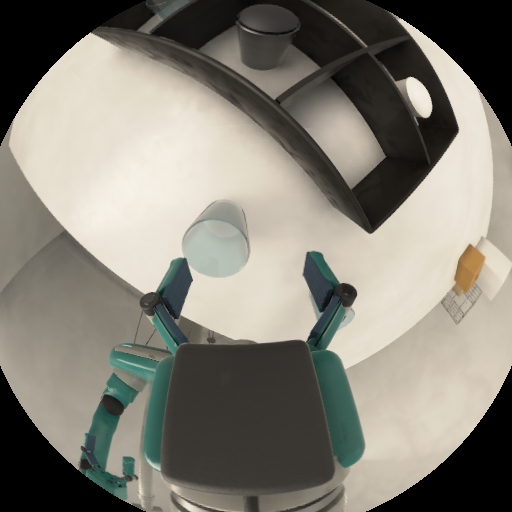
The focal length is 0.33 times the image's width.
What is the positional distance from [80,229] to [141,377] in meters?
0.55

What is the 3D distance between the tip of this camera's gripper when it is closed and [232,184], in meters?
0.14

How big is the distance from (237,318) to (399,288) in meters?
0.51

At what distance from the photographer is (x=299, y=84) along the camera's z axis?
8.4 centimetres

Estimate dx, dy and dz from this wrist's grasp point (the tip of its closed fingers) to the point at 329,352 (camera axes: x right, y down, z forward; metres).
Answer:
(0.034, 0.027, -0.086)

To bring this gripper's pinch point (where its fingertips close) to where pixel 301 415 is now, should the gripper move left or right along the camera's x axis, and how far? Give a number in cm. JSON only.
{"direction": "right", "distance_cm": 1.6}

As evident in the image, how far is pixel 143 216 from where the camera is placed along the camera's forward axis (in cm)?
23.7

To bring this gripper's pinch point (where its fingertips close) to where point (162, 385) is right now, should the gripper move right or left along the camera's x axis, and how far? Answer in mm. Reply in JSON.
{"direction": "left", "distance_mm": 23}

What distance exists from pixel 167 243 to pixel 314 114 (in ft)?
1.03

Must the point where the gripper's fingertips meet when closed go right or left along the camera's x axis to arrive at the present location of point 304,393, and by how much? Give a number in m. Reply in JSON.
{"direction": "right", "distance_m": 0.017}

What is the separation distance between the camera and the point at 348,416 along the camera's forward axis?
0.03m

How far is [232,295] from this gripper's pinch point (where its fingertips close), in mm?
227

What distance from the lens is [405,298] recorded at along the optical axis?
0.44 meters

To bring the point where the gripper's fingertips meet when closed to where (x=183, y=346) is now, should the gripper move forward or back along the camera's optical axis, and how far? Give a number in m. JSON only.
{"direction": "back", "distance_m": 0.104}

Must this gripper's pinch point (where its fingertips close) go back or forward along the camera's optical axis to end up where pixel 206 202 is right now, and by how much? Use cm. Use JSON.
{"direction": "forward", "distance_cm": 10.0}

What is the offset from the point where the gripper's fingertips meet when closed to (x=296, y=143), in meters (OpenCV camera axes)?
(0.048, -0.120, 0.002)

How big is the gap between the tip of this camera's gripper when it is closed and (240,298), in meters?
0.23

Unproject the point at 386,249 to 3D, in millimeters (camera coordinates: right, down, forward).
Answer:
(300, -15, 305)

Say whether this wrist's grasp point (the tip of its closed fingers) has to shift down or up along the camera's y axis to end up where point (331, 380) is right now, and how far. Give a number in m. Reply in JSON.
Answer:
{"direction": "down", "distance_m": 0.032}

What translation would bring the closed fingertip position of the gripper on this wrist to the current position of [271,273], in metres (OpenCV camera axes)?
(0.037, 0.025, 0.183)
